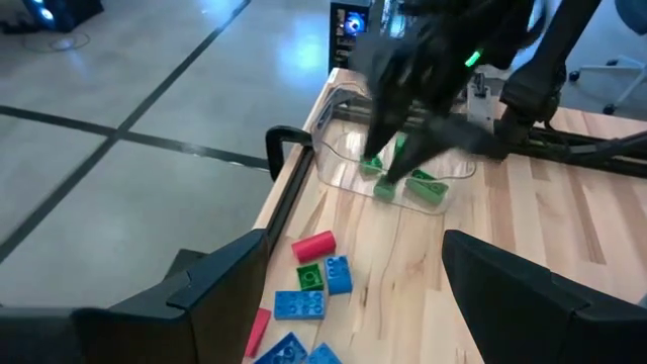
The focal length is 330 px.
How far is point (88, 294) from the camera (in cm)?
128.1
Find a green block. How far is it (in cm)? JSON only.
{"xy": [310, 281], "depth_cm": 43.8}
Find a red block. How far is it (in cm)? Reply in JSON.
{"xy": [315, 247], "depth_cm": 46.8}
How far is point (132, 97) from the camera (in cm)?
207.8
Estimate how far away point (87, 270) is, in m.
1.343
